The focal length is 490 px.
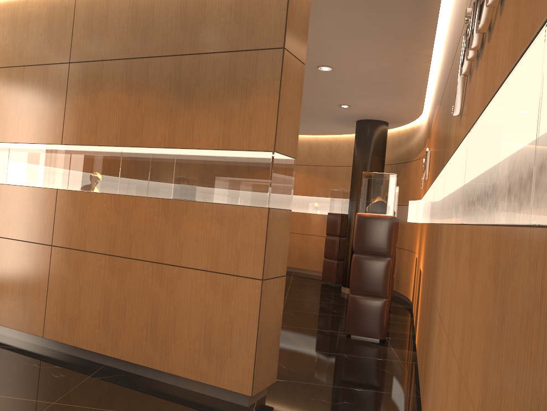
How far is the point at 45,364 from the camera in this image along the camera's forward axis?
4048 millimetres

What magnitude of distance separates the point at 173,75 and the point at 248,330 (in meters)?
2.07

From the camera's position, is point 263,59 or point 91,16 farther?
point 91,16

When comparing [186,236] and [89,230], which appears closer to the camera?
[186,236]

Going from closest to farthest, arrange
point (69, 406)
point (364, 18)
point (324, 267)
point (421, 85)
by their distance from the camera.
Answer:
point (69, 406)
point (364, 18)
point (421, 85)
point (324, 267)

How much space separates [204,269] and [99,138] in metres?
1.54

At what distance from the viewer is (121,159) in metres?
4.14

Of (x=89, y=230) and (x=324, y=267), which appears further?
(x=324, y=267)

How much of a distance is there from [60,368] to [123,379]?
55 centimetres

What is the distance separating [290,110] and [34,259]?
9.03 ft

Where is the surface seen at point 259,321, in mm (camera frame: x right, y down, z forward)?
(-97, 828, 3507)

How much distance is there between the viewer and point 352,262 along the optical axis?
5932 millimetres

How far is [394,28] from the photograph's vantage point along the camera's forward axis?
481 cm

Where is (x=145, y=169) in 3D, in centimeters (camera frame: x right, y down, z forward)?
(-105, -29, 402)

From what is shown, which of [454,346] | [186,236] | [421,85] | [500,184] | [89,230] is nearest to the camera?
[500,184]

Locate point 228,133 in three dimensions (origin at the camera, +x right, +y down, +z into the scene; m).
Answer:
(-0.33, -0.54, 3.68)

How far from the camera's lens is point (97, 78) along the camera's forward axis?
14.1ft

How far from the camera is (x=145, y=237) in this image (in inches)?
157

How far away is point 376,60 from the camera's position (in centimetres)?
582

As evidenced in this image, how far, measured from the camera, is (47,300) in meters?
4.42

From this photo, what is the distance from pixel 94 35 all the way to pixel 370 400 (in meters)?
3.88

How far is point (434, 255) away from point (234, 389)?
1.77m

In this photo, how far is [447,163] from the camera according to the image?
10.7ft
